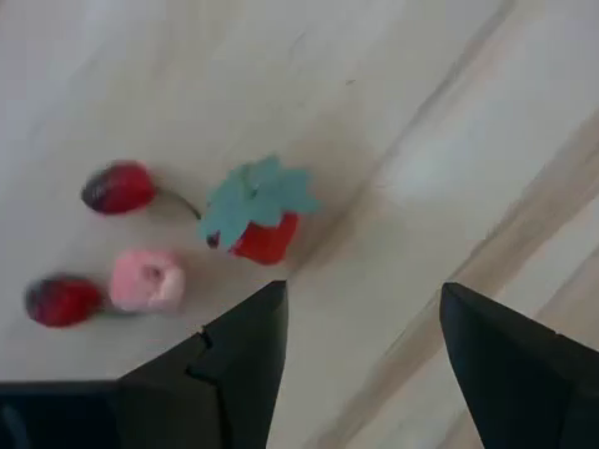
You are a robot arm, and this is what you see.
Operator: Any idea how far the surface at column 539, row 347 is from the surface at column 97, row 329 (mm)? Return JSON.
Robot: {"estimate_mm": 168}
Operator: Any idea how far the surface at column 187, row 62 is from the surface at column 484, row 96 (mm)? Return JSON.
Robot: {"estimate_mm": 118}
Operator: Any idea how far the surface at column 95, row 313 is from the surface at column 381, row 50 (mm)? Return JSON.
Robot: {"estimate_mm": 154}
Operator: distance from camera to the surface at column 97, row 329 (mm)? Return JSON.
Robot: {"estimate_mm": 175}
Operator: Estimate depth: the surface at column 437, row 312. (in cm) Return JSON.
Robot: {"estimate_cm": 17.5}
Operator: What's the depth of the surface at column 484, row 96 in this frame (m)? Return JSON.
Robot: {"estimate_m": 0.159}
